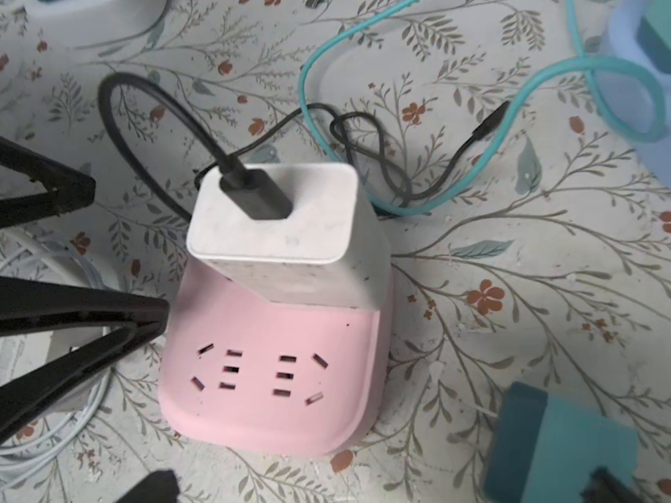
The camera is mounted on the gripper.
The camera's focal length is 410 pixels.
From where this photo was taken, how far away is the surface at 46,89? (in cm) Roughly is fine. 34 centimetres.
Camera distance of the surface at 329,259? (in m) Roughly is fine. 0.12 metres.
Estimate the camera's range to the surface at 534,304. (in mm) 177 millimetres.
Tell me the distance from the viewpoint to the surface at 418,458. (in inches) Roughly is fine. 7 inches.
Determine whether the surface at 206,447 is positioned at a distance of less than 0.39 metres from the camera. Yes.
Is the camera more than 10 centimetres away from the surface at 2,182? Yes.
